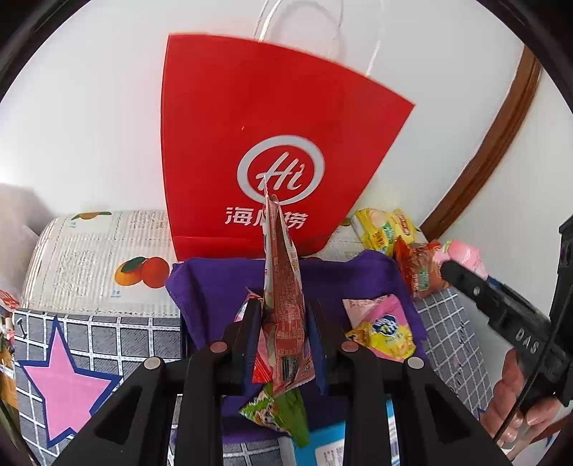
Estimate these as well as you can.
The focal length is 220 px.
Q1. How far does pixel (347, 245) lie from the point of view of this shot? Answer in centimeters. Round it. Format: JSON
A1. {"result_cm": 40}

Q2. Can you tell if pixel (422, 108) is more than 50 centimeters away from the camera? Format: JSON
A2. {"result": false}

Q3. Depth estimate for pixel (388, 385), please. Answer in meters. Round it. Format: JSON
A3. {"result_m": 0.06}

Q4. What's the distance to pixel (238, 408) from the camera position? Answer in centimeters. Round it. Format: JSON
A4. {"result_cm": 19}

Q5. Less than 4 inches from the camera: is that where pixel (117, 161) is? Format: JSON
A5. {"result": false}

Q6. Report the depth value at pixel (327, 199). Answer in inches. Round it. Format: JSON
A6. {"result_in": 10}

